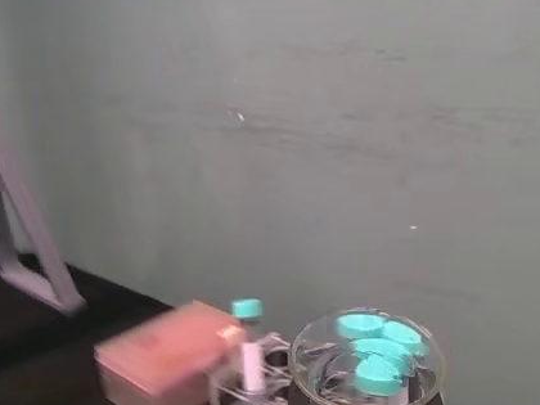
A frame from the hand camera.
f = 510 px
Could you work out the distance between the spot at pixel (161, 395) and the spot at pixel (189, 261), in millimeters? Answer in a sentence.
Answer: Measured point to point, the spot at pixel (161, 395) and the spot at pixel (189, 261) are 658 mm apart.
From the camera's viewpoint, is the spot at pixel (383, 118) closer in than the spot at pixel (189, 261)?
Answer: Yes
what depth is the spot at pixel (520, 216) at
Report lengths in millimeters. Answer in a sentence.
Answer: The image puts the spot at pixel (520, 216) at a depth of 613 mm.
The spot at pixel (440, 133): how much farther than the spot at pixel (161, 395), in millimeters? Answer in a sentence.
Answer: The depth of the spot at pixel (440, 133) exceeds that of the spot at pixel (161, 395) by 226 mm.
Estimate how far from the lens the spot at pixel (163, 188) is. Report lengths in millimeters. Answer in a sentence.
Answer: The spot at pixel (163, 188) appears at a camera distance of 1069 mm.
